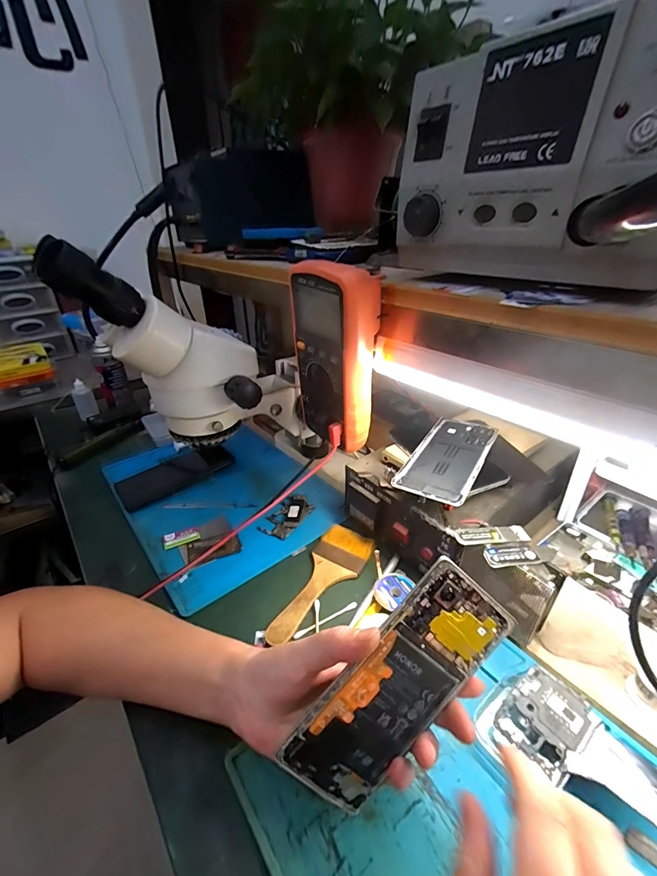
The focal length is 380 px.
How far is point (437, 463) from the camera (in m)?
0.420
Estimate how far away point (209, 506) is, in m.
0.526
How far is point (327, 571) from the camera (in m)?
0.411
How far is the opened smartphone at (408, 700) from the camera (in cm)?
23.9
